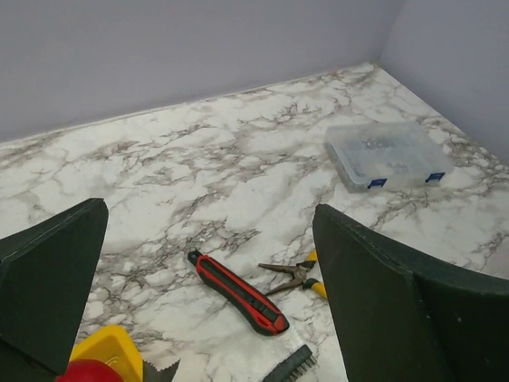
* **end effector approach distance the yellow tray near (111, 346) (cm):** 1.4
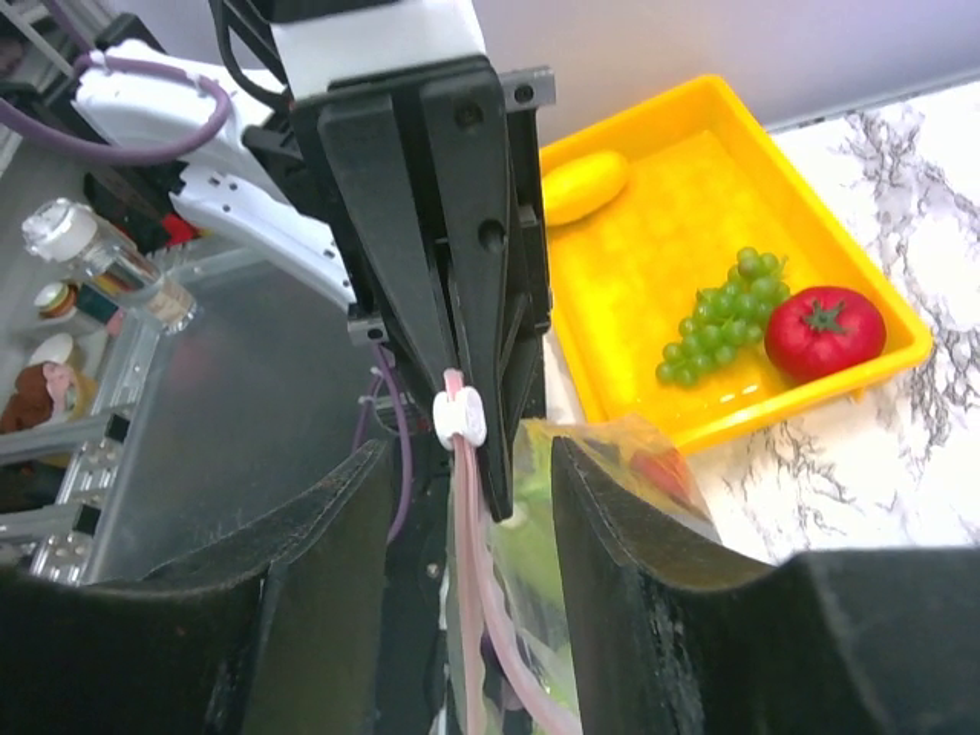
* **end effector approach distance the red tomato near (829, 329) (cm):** 22.1
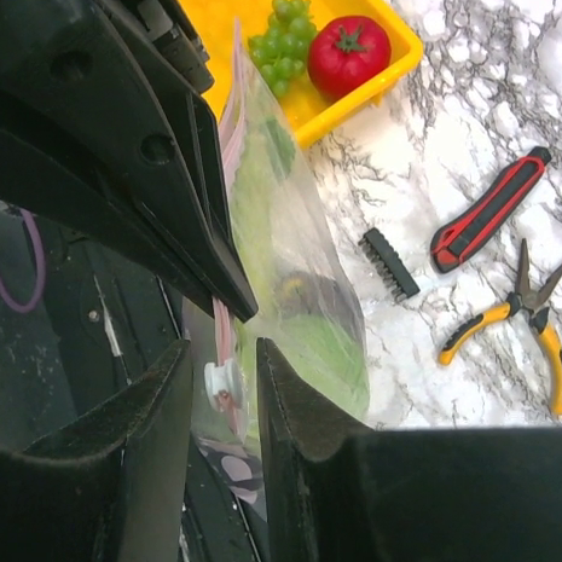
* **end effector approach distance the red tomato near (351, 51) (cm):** 37.9
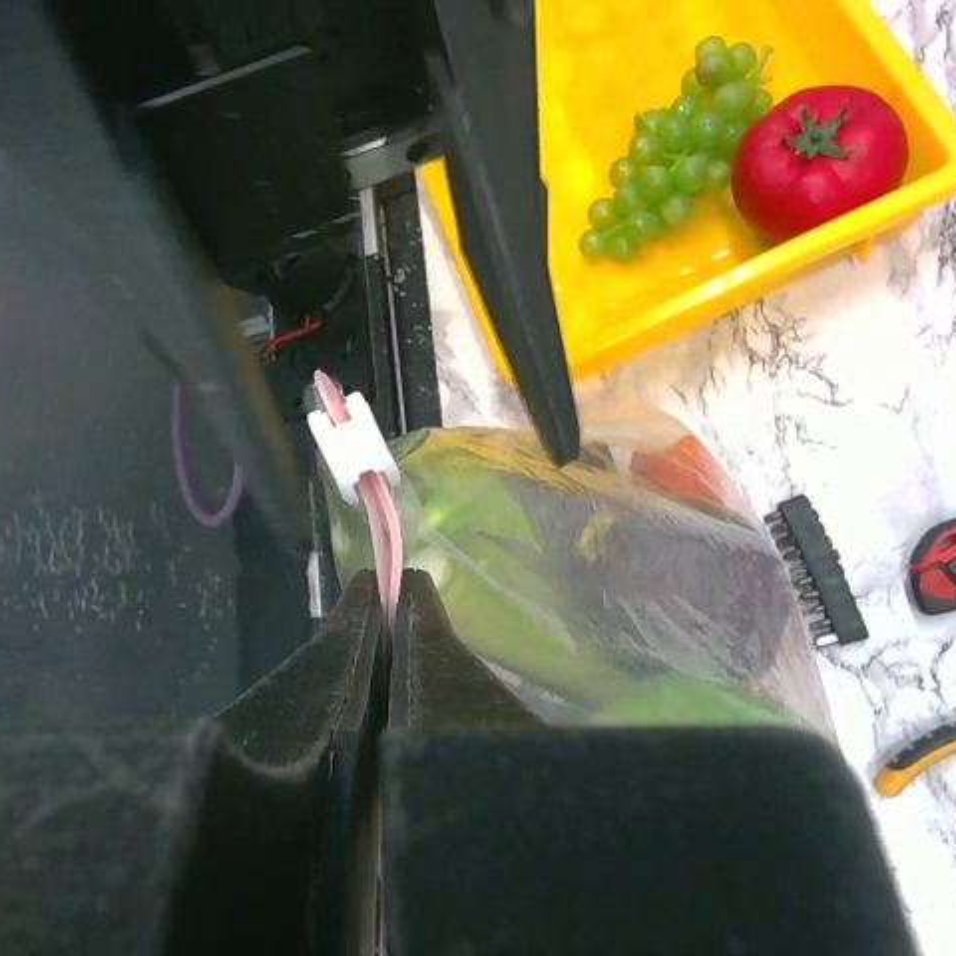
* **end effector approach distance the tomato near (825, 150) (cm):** 28.8
